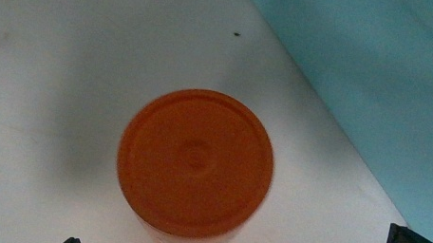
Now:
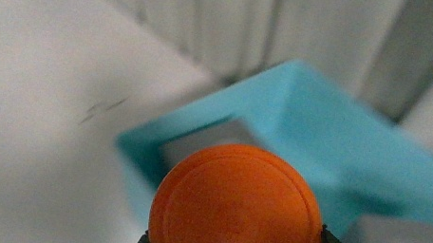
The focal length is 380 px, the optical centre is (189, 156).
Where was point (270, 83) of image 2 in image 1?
out of view
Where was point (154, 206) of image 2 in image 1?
moved
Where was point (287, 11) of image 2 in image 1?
out of view
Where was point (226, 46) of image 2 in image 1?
out of view
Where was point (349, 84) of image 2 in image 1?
out of view
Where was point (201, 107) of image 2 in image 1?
out of view
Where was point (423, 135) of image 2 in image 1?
out of view
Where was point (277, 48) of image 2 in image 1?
out of view
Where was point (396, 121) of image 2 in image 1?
out of view
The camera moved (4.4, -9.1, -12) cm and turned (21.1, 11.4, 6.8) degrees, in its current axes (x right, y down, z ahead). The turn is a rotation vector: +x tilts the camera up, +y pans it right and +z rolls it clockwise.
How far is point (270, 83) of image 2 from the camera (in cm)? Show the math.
In image 1: out of view, so can't triangulate
Depth ≈ 41.8 cm
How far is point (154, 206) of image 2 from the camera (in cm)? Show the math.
In image 1: it moved, so can't triangulate
Depth ≈ 9.4 cm
